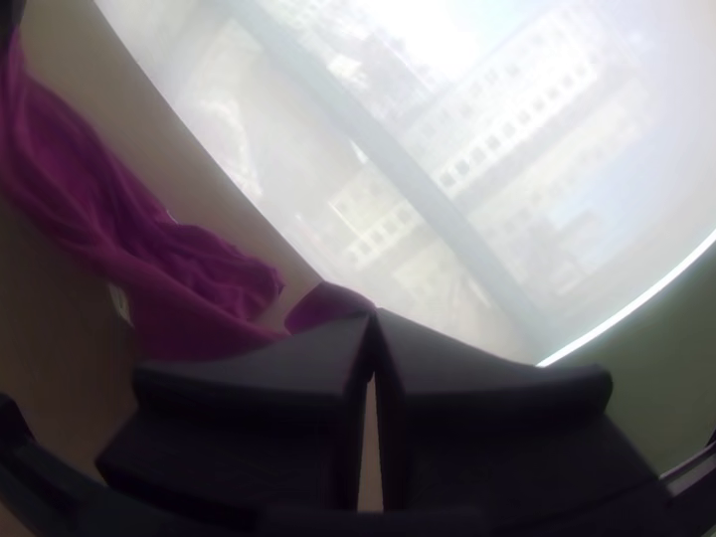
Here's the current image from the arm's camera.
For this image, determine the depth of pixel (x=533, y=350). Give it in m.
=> Pixel (x=533, y=350) sits about 0.772 metres away.
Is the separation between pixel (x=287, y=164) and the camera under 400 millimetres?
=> no
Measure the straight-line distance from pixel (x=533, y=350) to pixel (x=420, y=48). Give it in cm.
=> 75.5 centimetres or so.
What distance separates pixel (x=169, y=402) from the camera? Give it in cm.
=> 4.0 centimetres from the camera.
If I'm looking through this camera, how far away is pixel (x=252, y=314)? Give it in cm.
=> 39.0 centimetres from the camera.
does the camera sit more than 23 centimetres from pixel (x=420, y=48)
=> yes
